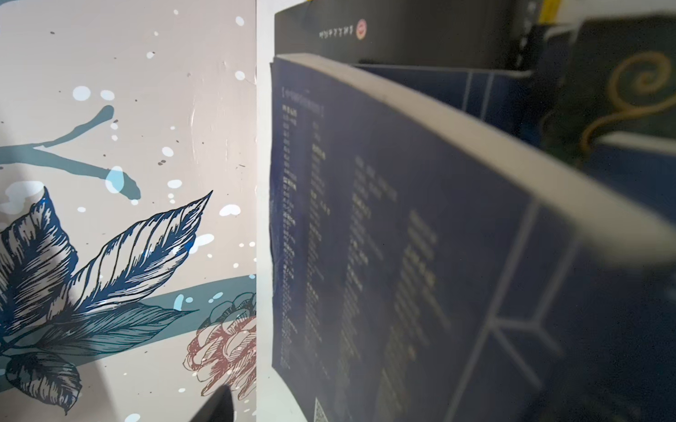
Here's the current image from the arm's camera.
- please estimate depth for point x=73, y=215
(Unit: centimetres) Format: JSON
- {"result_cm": 33.6}
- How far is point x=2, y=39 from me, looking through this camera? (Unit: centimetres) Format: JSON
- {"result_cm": 25.5}
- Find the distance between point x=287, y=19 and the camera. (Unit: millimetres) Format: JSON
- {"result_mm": 170}
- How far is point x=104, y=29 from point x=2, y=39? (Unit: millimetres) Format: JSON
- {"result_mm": 75}
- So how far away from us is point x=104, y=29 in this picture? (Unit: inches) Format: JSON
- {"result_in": 11.2}
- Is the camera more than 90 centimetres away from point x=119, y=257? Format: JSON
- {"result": false}
